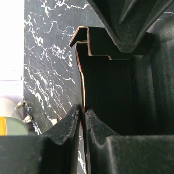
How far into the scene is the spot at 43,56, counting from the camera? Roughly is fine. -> 426 millimetres
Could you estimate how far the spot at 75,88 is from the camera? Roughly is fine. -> 300 millimetres
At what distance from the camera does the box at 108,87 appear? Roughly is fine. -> 159 millimetres
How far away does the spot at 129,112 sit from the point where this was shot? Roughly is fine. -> 174 millimetres
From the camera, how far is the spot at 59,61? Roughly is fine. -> 345 millimetres
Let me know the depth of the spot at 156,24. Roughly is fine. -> 156 millimetres
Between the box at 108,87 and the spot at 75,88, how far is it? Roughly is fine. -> 149 millimetres
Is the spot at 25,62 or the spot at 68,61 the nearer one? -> The spot at 68,61
